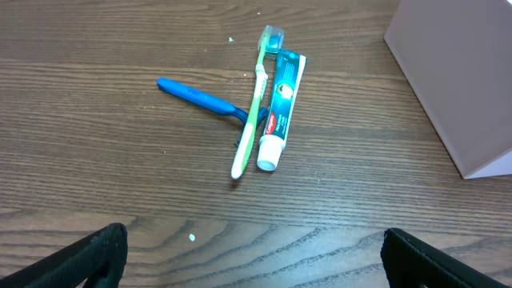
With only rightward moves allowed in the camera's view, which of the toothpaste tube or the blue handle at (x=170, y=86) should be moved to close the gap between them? the blue handle
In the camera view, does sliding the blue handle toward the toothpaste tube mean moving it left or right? right
